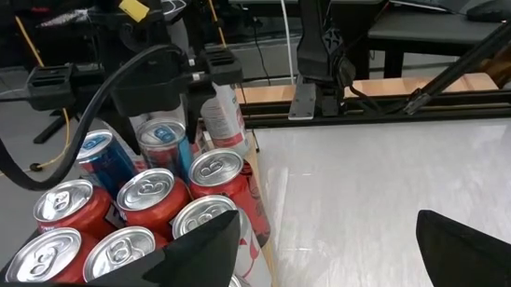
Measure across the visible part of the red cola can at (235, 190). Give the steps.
Real span ≈ 9.0 cm
Opposite edges: (195, 160), (264, 211)
Span in the image = sqrt((264 - 195)^2 + (211 - 160)^2) = 86 px
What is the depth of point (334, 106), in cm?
57.8
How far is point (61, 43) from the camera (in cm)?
203.2
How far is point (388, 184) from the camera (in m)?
0.469
